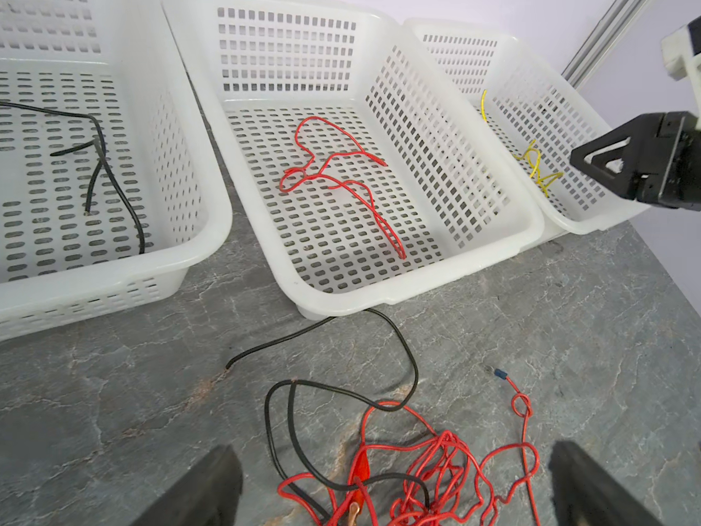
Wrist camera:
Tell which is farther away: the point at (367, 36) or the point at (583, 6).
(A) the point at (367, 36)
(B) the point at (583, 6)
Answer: B
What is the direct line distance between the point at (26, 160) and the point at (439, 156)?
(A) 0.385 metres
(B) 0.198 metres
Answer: A
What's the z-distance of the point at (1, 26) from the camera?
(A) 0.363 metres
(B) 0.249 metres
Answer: A
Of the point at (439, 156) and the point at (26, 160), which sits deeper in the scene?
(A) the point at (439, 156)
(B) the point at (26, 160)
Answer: A
